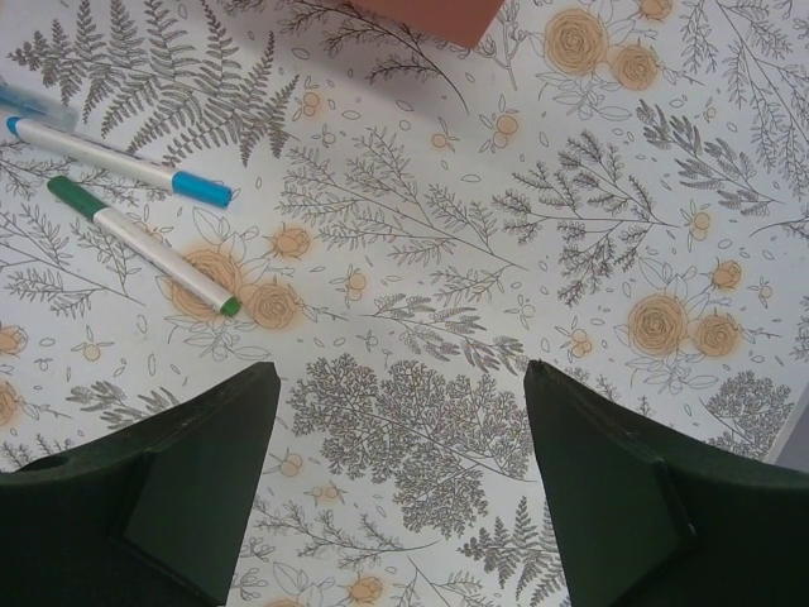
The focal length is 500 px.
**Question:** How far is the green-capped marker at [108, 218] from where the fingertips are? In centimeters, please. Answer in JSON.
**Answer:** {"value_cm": 21.7}

